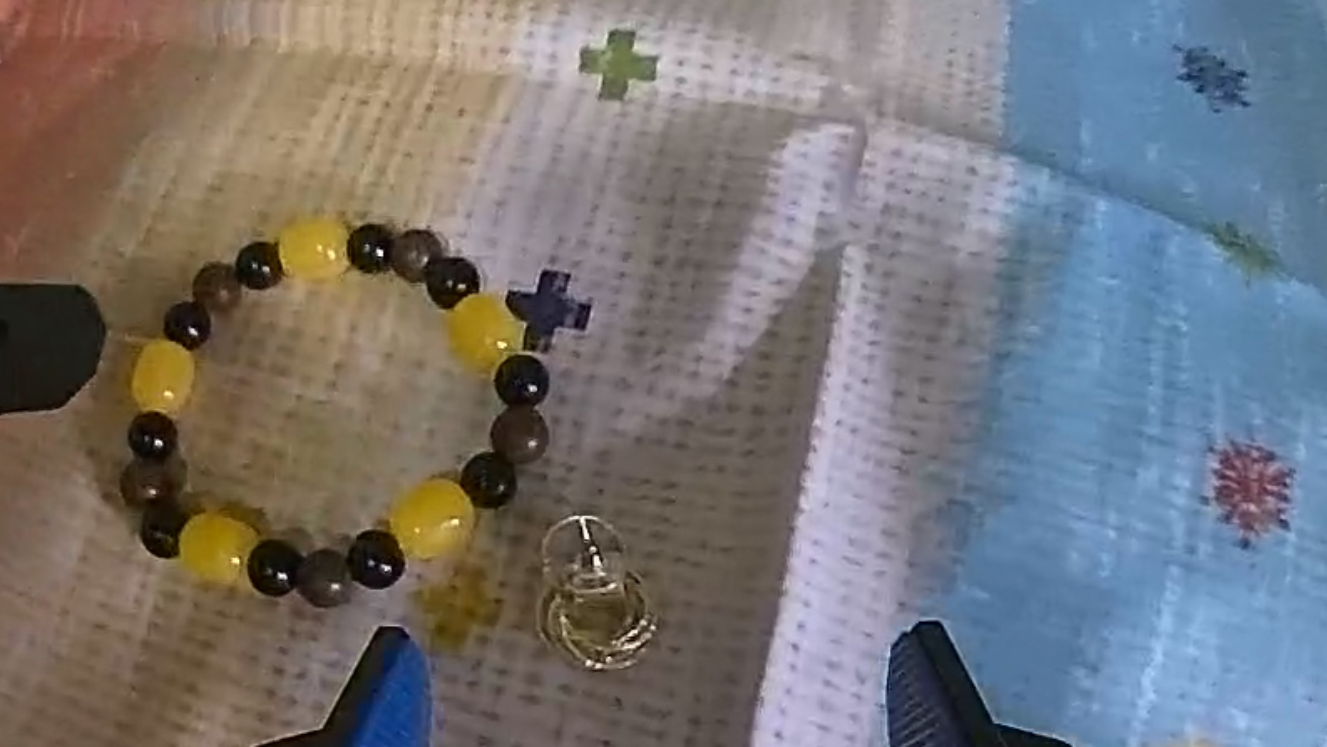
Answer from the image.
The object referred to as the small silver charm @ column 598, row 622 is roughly 26 millimeters long.
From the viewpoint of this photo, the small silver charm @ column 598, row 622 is 164 millimeters away.
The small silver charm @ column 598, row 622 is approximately 17 millimeters in width.
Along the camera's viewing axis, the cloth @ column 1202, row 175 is 213 millimeters out.
